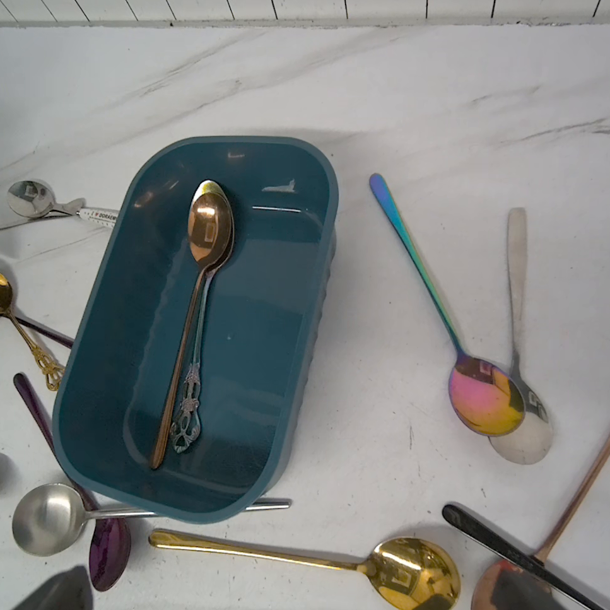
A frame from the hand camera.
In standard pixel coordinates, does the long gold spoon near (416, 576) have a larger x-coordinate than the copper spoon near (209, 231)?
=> yes
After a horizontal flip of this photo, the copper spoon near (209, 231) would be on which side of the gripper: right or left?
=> right
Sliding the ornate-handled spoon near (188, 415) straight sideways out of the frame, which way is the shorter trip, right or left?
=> left
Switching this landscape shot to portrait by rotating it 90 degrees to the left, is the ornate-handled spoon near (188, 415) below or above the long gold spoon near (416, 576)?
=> below
